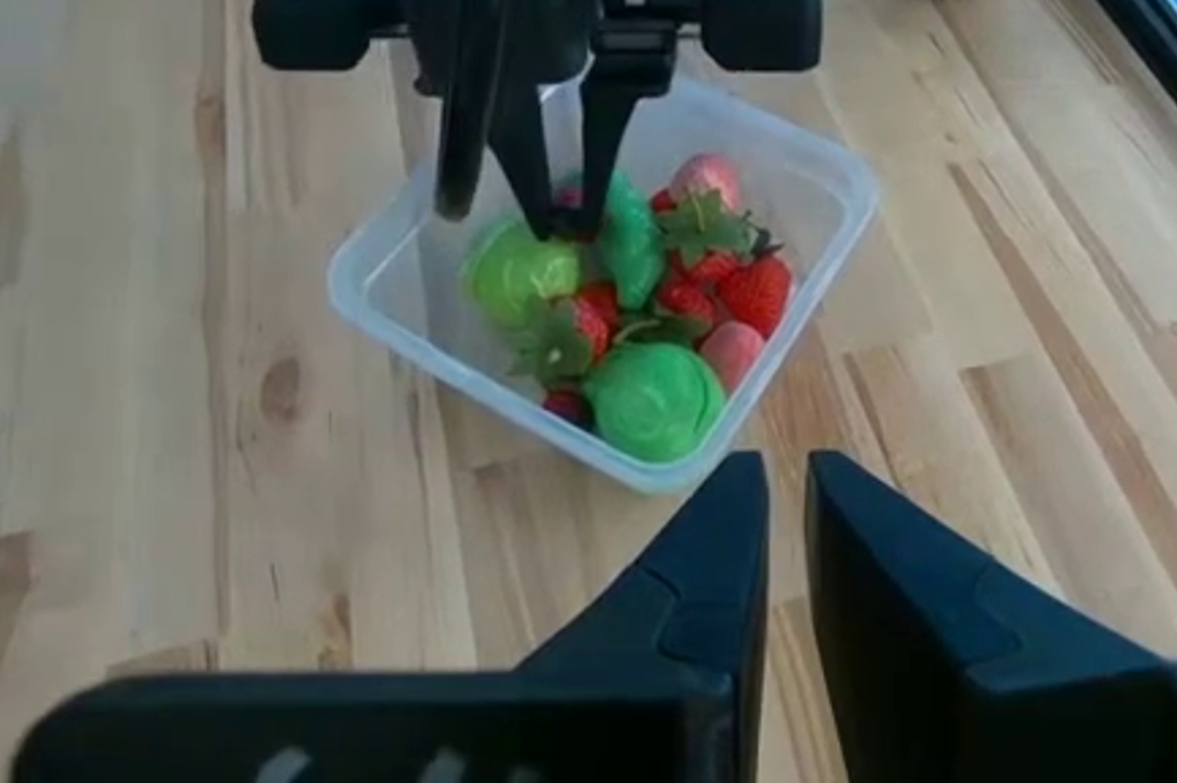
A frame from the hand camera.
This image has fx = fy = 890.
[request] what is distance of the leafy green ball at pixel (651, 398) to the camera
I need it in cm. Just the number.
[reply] 33.8
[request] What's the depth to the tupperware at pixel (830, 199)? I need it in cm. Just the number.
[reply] 38.9
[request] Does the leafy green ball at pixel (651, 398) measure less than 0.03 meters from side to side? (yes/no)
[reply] no
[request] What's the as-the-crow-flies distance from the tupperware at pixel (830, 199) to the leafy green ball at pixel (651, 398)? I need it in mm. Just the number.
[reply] 124
